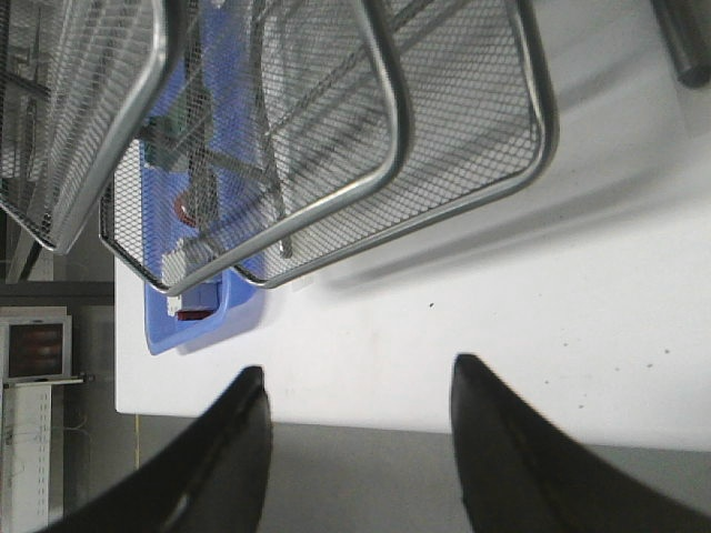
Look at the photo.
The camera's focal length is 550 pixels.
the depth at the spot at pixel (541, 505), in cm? About 6.4 cm
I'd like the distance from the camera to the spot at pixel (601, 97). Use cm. About 21.1 cm
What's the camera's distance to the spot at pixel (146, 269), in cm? About 32.3 cm
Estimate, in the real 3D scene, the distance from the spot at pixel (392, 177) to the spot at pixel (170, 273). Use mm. About 205 mm
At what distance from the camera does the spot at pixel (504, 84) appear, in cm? About 23.7 cm
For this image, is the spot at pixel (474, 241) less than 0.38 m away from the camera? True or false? True
